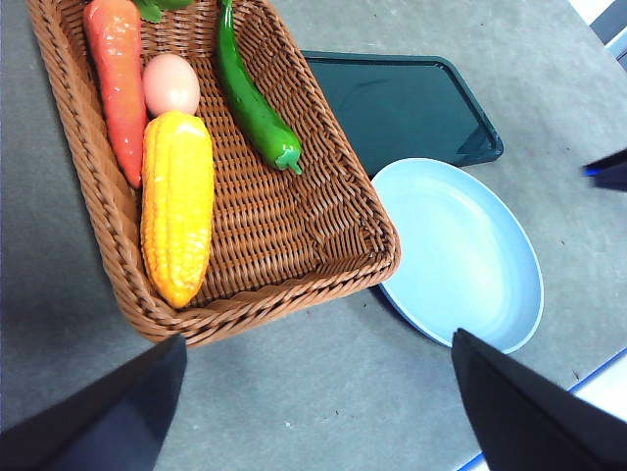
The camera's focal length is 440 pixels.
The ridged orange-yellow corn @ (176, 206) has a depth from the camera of 0.276 m.
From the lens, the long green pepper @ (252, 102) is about 0.374 m away.
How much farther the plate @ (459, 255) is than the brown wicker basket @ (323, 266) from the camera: 0.090 m.
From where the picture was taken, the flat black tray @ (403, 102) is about 0.524 m away.
